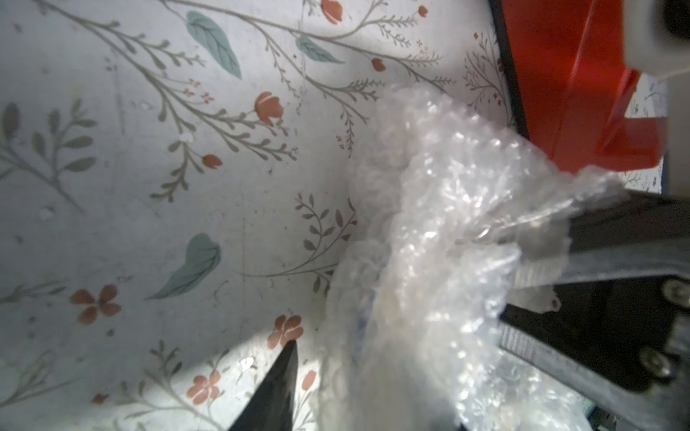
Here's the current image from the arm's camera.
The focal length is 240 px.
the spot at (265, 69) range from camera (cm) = 10
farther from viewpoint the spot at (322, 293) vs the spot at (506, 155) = spot at (322, 293)
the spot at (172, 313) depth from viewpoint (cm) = 9
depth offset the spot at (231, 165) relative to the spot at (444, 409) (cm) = 3
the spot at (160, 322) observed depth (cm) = 9
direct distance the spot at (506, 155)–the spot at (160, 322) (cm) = 13
